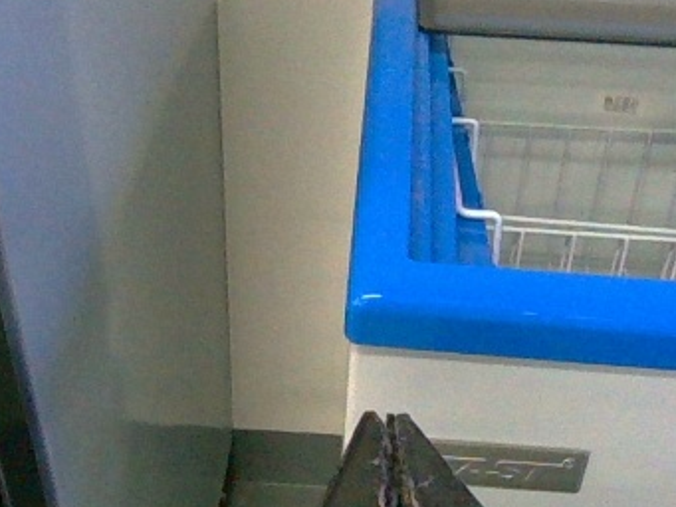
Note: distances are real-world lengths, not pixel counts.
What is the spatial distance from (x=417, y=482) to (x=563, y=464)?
254 millimetres

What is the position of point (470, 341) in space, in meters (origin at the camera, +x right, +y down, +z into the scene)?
(0.047, 0.032, 0.284)

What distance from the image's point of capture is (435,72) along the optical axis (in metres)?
0.461

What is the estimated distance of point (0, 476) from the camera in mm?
364

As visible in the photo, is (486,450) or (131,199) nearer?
(486,450)

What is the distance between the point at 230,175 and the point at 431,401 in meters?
0.616

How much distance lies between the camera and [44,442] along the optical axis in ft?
1.307

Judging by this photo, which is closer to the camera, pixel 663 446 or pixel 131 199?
pixel 663 446

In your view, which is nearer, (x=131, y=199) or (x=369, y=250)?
(x=369, y=250)

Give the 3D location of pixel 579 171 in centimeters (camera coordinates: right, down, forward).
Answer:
(25.1, -8.5, 83.3)

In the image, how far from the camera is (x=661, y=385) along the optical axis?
293mm

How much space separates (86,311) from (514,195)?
0.534m

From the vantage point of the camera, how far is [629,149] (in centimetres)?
81.8

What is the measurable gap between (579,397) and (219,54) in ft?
1.981

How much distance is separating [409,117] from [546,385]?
0.143 m

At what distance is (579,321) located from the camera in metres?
0.278

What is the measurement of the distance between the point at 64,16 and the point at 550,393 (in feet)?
0.935

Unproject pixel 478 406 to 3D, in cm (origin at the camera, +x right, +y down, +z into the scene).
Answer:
(5.3, 5.8, 30.1)

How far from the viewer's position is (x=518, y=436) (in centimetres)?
30.9

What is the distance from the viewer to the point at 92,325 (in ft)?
1.513

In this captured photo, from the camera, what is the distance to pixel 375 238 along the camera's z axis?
301mm
